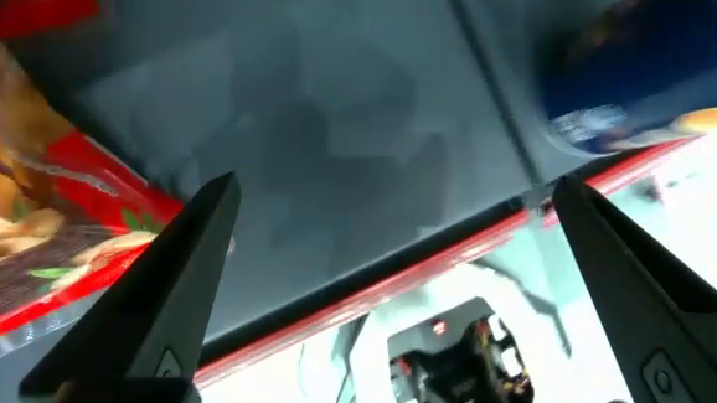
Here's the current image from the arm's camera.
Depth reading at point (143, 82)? Approximately 197 millimetres.
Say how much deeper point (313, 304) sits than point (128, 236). Approximately 38 millimetres.
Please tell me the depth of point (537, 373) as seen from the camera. Approximately 1054 millimetres.
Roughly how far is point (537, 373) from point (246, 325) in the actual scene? Approximately 1084 millimetres.
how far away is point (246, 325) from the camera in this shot Approximately 198 millimetres.
